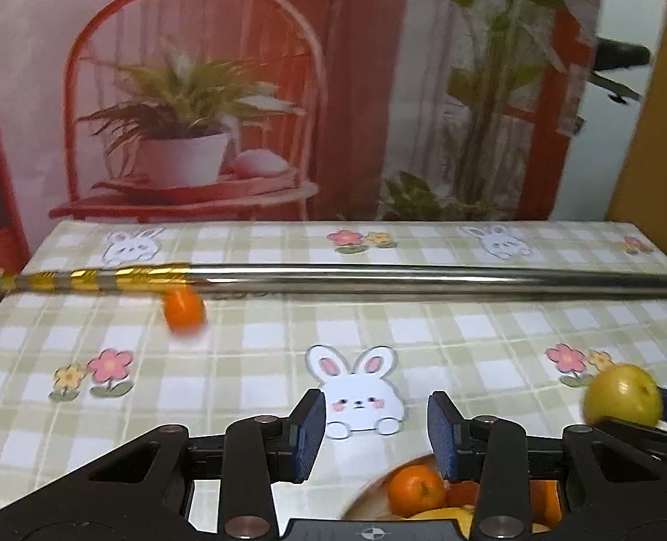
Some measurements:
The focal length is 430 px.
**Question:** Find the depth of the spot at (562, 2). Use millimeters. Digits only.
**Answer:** 578

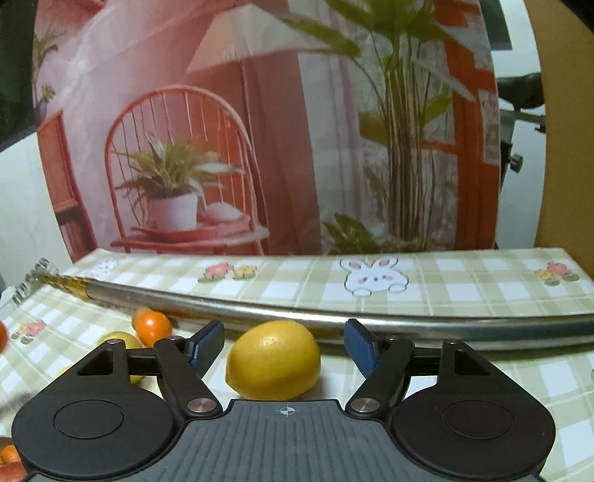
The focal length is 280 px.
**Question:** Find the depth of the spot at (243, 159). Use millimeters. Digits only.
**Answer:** 529

